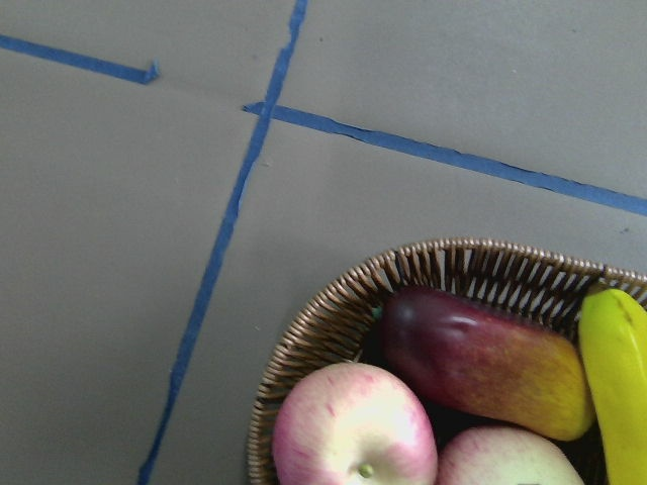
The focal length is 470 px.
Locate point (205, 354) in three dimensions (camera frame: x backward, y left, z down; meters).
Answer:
(-0.314, 0.080, 0.076)

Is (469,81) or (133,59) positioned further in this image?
(133,59)

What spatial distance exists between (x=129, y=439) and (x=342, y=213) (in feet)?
0.684

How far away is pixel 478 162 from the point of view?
0.996 feet

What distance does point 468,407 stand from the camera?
0.237 m

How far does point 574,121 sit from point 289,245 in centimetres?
20.0

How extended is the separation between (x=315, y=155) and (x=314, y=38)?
0.271 feet

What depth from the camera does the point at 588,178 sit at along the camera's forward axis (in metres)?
0.295

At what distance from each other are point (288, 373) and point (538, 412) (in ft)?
0.432

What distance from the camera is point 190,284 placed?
32.0 centimetres

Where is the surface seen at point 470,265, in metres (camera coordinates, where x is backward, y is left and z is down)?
(-0.266, -0.083, 0.014)

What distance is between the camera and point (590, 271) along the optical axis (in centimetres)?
24.6

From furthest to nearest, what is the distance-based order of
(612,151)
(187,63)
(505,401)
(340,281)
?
(187,63), (612,151), (340,281), (505,401)

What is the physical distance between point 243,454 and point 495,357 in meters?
0.176

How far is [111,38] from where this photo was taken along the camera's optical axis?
0.345m

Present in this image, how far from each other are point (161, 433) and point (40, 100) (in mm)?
257

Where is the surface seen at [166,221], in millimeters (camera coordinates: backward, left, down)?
(-326, 111, -13)

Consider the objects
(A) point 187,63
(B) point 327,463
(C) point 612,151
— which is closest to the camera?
(B) point 327,463

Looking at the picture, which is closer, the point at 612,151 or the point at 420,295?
the point at 420,295

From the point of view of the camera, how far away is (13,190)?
343 mm

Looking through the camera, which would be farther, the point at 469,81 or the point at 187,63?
the point at 187,63

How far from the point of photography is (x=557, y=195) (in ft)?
0.972

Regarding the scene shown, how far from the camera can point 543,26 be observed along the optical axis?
307 millimetres
